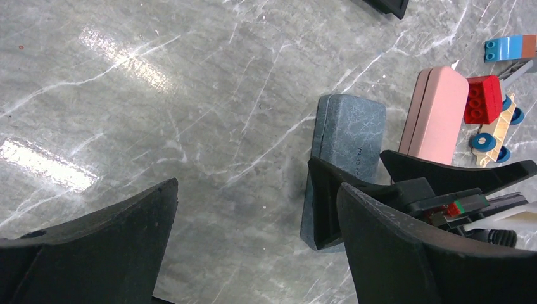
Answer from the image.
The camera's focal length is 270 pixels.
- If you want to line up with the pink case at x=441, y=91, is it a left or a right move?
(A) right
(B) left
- A
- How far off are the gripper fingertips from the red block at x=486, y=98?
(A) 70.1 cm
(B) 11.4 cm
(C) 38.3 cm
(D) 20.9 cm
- C
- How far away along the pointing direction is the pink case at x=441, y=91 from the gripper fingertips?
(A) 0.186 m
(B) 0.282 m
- A
